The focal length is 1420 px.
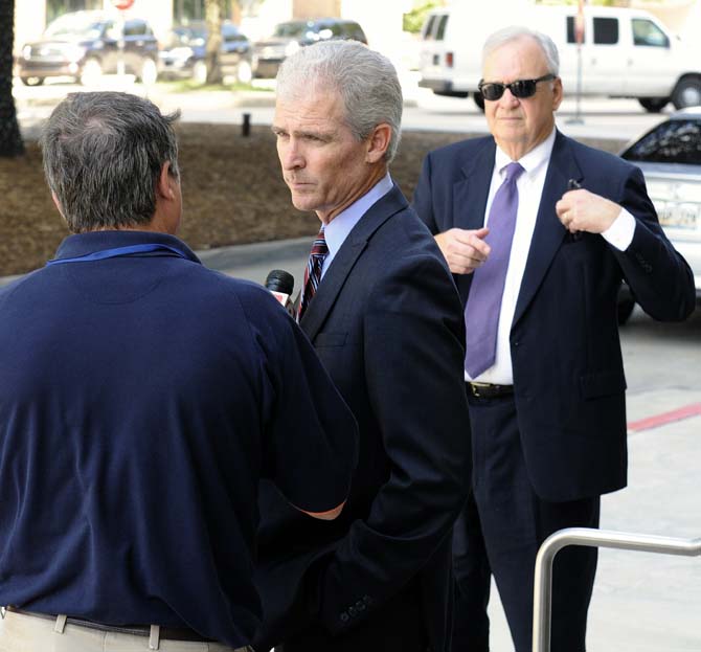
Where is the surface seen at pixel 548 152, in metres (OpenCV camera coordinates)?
(0.54, -0.47, 3.84)

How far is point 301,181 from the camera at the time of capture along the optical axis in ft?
9.02

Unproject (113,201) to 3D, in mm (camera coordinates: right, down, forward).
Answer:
(-386, -203, 2311)

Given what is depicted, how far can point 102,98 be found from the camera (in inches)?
92.1

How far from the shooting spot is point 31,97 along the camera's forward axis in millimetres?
29594

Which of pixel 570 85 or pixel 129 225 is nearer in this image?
pixel 129 225

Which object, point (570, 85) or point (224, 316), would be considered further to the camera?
point (570, 85)

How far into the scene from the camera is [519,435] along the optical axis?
3723mm

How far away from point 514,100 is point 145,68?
111 ft

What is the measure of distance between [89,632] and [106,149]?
780 millimetres

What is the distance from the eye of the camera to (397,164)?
1719cm

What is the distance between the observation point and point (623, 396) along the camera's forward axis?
3771 mm

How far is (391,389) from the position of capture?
257 centimetres

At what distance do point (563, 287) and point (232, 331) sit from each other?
1.60 m

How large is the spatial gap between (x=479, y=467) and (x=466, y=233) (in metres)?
0.64

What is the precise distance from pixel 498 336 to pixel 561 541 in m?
0.65

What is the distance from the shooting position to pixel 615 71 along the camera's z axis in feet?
100

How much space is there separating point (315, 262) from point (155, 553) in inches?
31.8

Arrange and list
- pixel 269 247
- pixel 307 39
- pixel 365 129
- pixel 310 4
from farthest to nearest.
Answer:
pixel 310 4 > pixel 307 39 > pixel 269 247 > pixel 365 129

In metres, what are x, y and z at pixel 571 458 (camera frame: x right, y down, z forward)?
(0.57, 0.34, 3.64)

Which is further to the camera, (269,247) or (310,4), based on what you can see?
(310,4)

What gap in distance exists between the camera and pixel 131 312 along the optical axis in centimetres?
224

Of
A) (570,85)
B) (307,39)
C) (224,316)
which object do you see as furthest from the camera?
(307,39)
